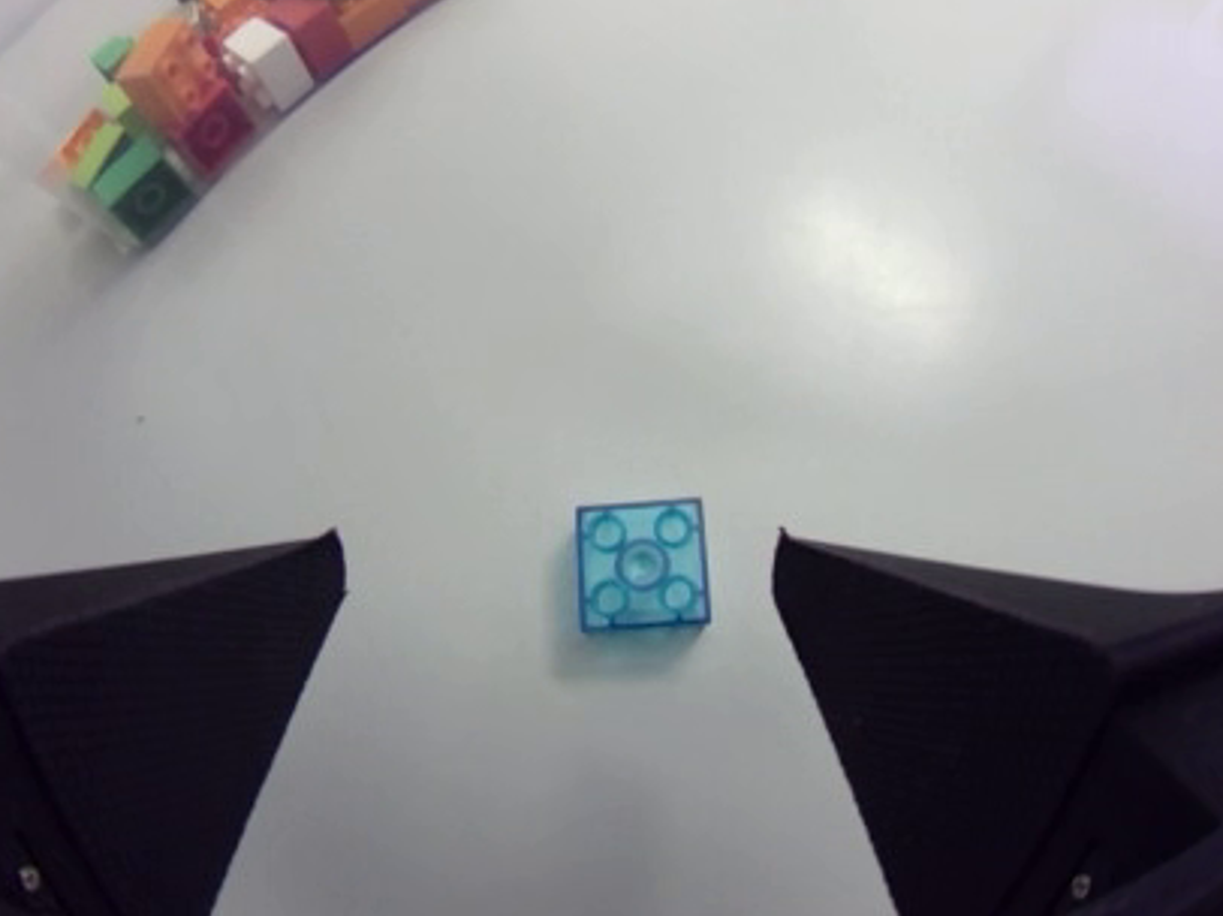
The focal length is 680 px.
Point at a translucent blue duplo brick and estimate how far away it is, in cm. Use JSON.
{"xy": [640, 537], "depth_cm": 16.2}
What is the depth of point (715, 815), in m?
0.148
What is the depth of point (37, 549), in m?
0.203
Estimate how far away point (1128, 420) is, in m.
0.167
